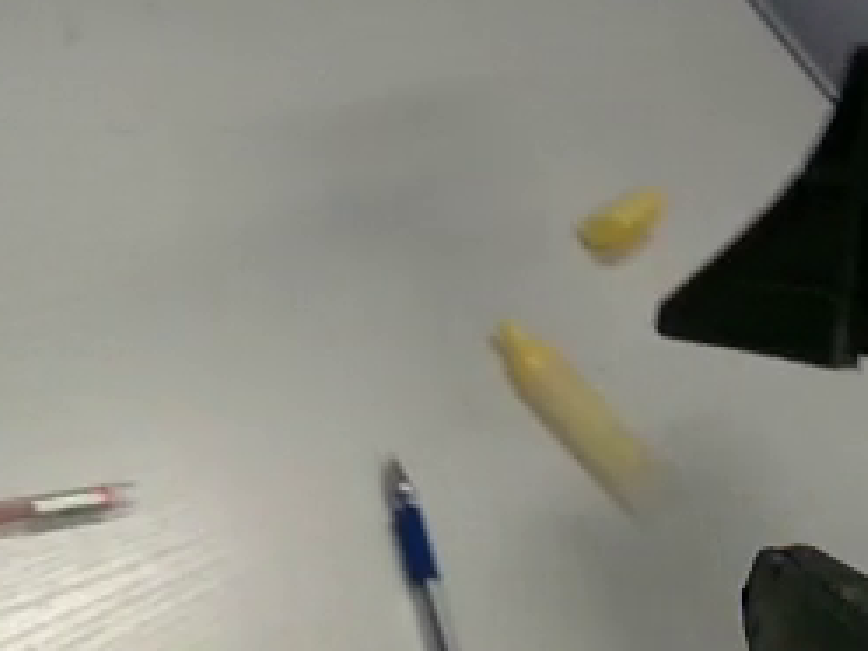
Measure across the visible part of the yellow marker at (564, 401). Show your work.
True size ≈ 9.3 cm
Opposite edges: (497, 328), (646, 490)
Size in pixels = √((646 − 497)² + (490 − 328)²) = 220 px
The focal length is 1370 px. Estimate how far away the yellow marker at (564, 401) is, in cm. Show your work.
Distance from the camera = focal length × true size / size in pixels = 1370 × 9.3 / 220 = 57.9 cm
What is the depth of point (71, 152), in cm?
53.5
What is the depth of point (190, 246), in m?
0.537
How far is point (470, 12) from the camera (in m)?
0.703
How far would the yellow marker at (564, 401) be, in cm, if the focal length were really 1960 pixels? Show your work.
Distance from the camera = focal length × true size / size in pixels = 1960 × 9.3 / 220 = 82.9 cm
